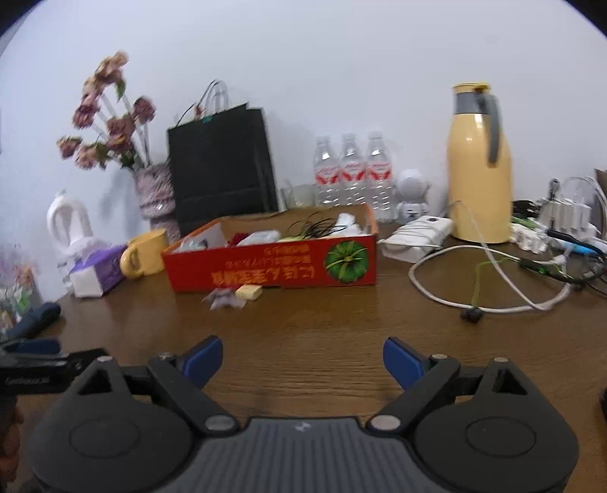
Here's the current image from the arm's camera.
<question>Guess how far the spot at column 464, row 362 is from the lens. In millimeters, please. A rough figure will do.</question>
<answer>218 millimetres</answer>
<question>How far off is the spot at column 167, row 125 from whoever took this picture in millimeters? A rough figure will do.</question>
<answer>698 millimetres</answer>
<question>The spot at column 500, row 174 and the spot at column 233, row 275: distance in millimeters? A rough figure will do.</question>
<answer>491 millimetres</answer>
<question>camera to the spot at column 233, row 275 longer than camera to the spot at column 269, row 67? Write 1 for yes and 0 for no.</question>
<answer>0</answer>
